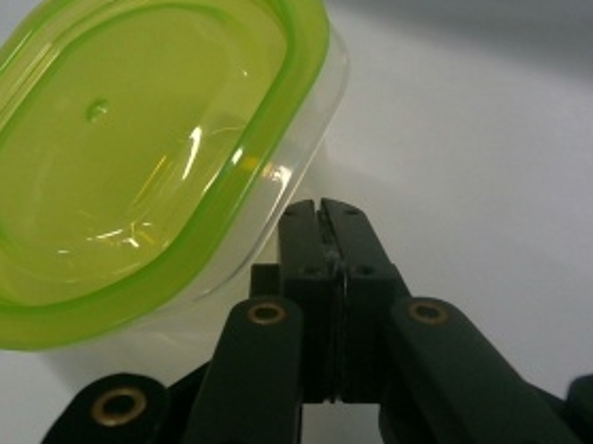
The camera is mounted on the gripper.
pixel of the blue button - Not visible
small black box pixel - Not found
